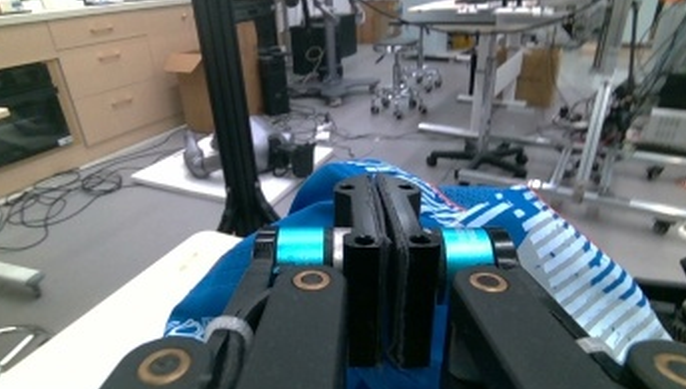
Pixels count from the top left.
Tell me the distance between the camera and the spot at (336, 154).
Options: 247 cm | 1143 cm | 531 cm
247 cm
Need the farther of the spot at (605, 18) and the spot at (549, 48) from the camera.
Options: the spot at (549, 48) | the spot at (605, 18)
the spot at (549, 48)
Give me the range from the camera to the spot at (196, 260).
Options: 31 cm | 59 cm | 9 cm | 17 cm
59 cm
Could you check which is nearer to the camera, the spot at (495, 100) or the spot at (288, 162)?
Options: the spot at (288, 162) | the spot at (495, 100)
the spot at (288, 162)
Please tell me the depth of the spot at (334, 126) as seen from the camera.
Options: 122 cm | 287 cm | 79 cm | 187 cm
287 cm
If I drew a straight line from the spot at (495, 100) to the spot at (549, 48), how long would it be?
Options: 80 cm | 46 cm
46 cm
